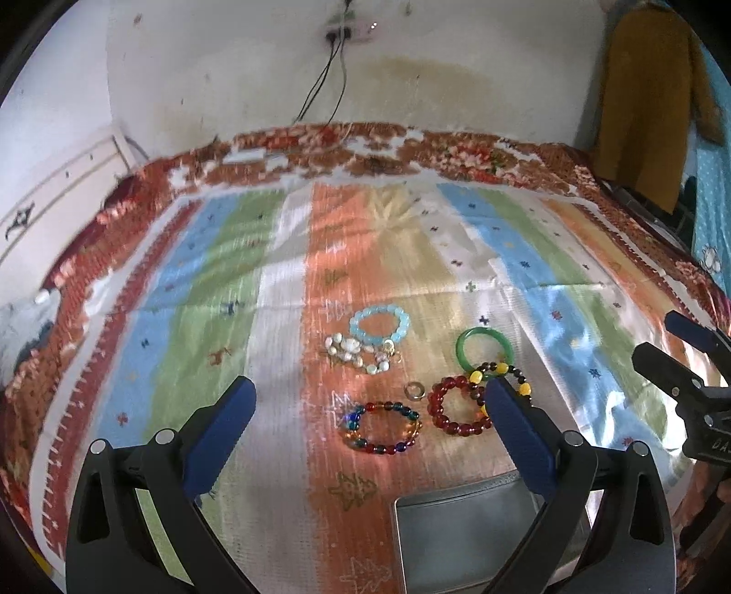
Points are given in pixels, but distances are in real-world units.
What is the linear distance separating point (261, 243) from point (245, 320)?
7.02 inches

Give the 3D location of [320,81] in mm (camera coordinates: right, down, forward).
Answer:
(-174, -770, 746)

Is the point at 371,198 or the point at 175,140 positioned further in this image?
the point at 175,140

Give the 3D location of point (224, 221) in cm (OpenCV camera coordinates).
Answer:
(-30.7, -16.9, 51.7)

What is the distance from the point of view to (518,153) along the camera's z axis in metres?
0.87

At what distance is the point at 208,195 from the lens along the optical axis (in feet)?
2.02

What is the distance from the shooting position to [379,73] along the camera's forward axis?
0.75 meters

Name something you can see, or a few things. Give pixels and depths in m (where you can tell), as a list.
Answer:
- red bracelet (457, 407)
- tin (462, 539)
- striped bedspread (283, 293): 0.376 m
- small ring (415, 389)
- shell bracelet (359, 354)

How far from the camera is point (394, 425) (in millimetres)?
253

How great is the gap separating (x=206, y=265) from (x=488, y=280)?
1.497 ft

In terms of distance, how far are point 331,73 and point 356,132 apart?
25.0 centimetres

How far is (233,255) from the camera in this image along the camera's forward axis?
1.422ft

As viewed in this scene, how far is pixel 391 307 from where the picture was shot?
1.192 ft

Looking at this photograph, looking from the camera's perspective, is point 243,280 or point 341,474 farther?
point 243,280

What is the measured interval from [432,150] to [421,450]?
0.89 metres

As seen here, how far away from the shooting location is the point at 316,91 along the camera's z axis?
77.2 centimetres

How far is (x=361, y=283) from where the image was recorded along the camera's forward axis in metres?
0.40

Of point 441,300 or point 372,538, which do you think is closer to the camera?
point 372,538
